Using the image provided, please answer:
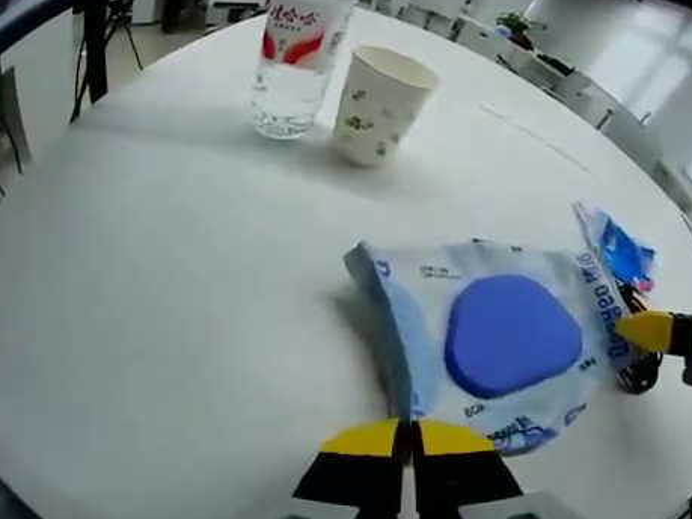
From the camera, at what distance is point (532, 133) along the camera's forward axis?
450mm

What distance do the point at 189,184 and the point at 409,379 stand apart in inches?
7.09

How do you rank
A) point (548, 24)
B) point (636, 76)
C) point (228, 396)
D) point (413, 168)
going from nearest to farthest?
point (228, 396), point (413, 168), point (636, 76), point (548, 24)

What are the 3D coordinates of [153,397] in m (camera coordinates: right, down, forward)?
(-0.092, 0.059, 0.117)

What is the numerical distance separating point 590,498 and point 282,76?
354 millimetres

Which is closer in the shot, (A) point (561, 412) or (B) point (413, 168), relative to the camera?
(A) point (561, 412)

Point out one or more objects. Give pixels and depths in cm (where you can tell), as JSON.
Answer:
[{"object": "water bottle", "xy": [300, 35]}, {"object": "table", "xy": [140, 296], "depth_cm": 14.3}]

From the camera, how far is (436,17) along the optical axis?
204.5cm

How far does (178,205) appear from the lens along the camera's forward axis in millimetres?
181

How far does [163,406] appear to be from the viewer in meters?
0.116

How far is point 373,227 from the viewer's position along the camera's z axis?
208 mm

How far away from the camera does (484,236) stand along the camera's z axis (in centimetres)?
23.5

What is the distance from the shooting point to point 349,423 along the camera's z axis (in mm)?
132

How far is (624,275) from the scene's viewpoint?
0.892ft

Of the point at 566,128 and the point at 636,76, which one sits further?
the point at 636,76

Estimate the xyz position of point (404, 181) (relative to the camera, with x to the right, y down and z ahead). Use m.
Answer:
(0.045, -0.062, 0.248)

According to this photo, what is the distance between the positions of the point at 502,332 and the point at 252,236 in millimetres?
152

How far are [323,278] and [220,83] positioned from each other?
254mm
